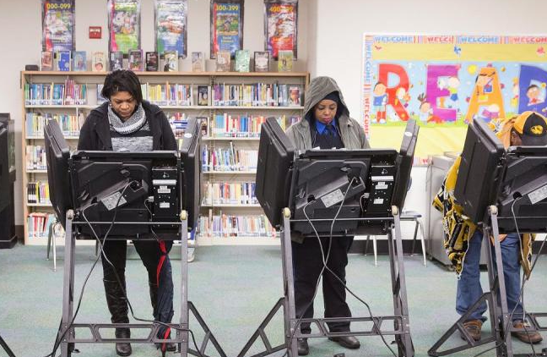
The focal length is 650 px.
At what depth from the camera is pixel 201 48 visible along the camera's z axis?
6931 millimetres

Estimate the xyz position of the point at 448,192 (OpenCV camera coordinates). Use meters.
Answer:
(1.04, 0.08, 3.98)

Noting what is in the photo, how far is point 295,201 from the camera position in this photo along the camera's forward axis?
3.20 metres

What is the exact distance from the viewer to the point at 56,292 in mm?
4942

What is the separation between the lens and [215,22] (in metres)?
6.89

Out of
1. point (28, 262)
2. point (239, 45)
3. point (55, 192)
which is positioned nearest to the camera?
point (55, 192)

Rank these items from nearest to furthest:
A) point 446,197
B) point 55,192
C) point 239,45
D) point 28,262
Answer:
point 55,192 → point 446,197 → point 28,262 → point 239,45

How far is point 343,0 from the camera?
635 cm

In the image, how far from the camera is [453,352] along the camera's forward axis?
369 centimetres

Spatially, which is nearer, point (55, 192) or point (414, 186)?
point (55, 192)

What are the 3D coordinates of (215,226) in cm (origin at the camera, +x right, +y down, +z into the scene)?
(-60, 50, 678)

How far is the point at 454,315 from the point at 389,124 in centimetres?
240

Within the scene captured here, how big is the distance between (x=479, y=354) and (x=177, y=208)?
75.6 inches

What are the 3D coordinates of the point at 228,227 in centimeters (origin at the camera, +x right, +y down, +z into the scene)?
(-47, 52, 681)

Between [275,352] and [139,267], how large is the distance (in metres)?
2.46

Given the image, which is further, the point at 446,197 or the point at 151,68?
the point at 151,68

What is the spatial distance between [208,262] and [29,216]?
203 cm

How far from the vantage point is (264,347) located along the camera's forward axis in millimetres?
3885

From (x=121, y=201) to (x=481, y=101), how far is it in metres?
4.51

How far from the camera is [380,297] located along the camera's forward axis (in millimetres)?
5032

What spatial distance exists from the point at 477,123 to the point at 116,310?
85.4 inches

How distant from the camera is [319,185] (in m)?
3.17
